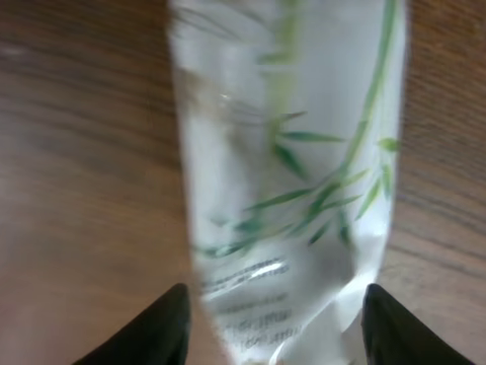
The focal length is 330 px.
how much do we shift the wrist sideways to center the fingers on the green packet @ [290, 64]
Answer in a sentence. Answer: Lining my fingers up with the green packet takes a sideways move of 0.2 in to the right.
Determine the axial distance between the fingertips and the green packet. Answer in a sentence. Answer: The along-axis distance from the fingertips to the green packet works out to 1.0 in.
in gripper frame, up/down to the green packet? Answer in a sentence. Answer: The up/down offset of the green packet from the tool axis, in the tool frame, is 2.5 in up.
